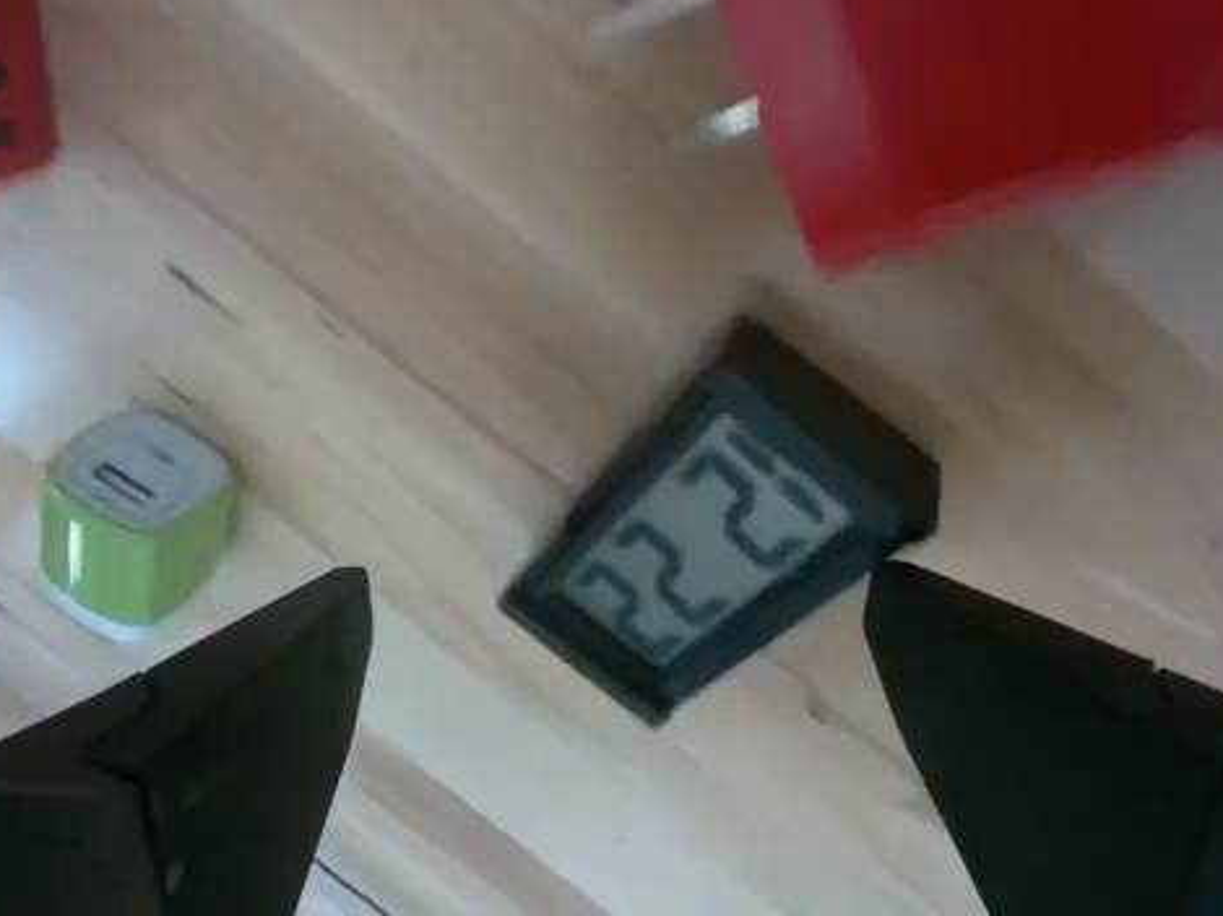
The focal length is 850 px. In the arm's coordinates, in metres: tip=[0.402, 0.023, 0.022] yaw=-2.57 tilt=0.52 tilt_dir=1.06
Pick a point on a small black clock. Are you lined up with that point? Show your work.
Small black clock: pixel (766, 490)
Spot straight below the gripper: (678, 529)
Error right in the picture ≈ 0.011 m
Error up in the picture ≈ 0.010 m
Picture right, in the arm's axes = (cos(yaw), sin(yaw)) = (cos(-2.57), sin(-2.57)) = (-0.841, -0.541)
Picture up, in the arm's axes = (-sin(yaw), cos(yaw)) = (0.541, -0.841)
Move = error right × picture right + error up × picture up = 0.011 × (-0.841, -0.541) + 0.010 × (0.541, -0.841) = (-0.004, -0.014) m
New position = tip + move = (0.402, 0.023) + (-0.004, -0.014) = (0.398, 0.009) m
Length of the move = √((-0.004)² + (-0.014)²) = 0.015 m
Lined up (within 0.02 m)? 0.015 < 0.02, so yes
